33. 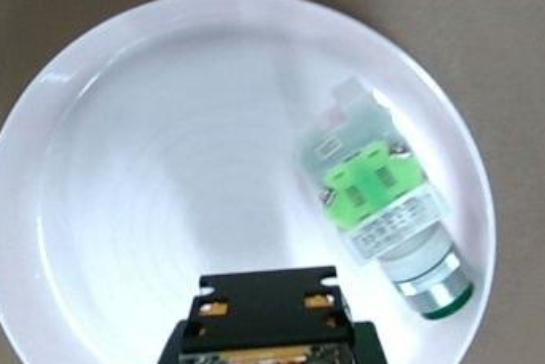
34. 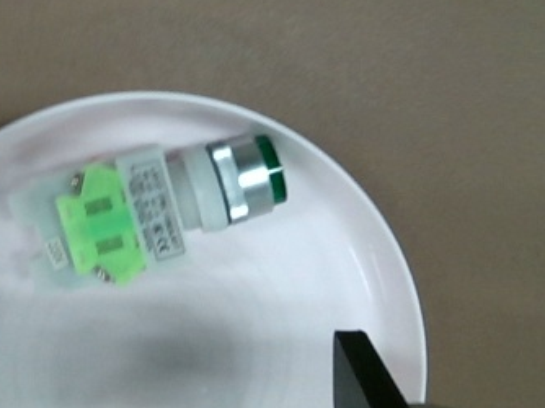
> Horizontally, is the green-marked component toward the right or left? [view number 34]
left
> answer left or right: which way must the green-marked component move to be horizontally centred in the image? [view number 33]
left
